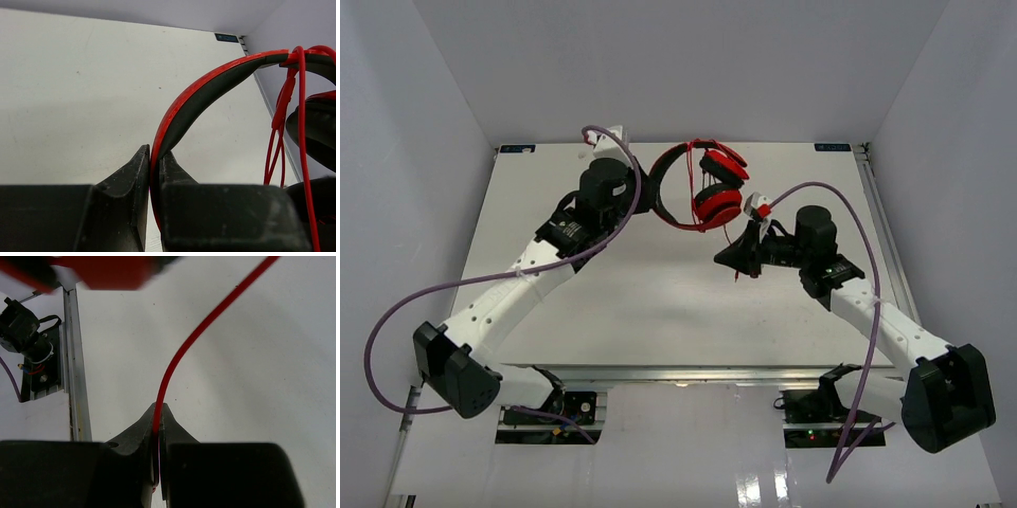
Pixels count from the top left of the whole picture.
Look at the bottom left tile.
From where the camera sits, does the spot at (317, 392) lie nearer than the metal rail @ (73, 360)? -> Yes
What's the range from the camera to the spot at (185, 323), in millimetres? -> Around 471 millimetres.
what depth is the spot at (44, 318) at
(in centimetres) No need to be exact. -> 57 centimetres or so.
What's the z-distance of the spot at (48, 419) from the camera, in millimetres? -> The depth is 424 millimetres.
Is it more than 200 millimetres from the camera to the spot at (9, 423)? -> Yes
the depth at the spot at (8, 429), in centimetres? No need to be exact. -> It's roughly 44 centimetres from the lens.
